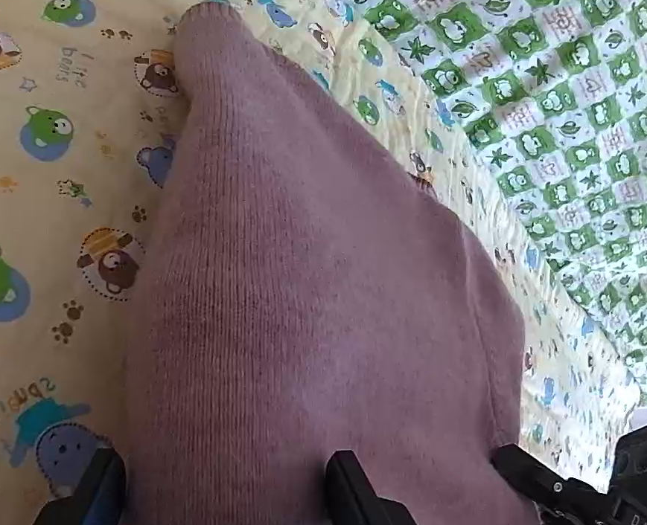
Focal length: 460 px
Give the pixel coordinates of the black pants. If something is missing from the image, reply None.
None
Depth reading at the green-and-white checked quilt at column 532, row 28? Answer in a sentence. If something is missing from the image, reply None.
The photo places the green-and-white checked quilt at column 532, row 28 at a depth of 349 mm.
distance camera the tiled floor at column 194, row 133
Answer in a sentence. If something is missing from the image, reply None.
None
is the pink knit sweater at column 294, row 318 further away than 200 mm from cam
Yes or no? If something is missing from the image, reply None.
No.
